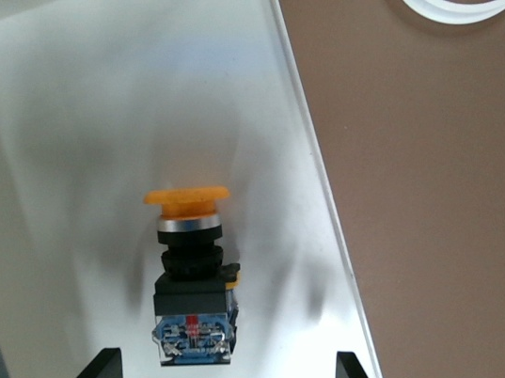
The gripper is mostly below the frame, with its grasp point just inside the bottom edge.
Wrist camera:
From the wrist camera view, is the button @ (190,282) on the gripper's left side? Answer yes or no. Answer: Yes.
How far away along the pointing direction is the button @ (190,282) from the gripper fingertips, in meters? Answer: 0.006 meters.
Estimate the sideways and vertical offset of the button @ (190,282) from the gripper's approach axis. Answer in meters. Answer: Left 0.019 meters, up 0.034 meters.
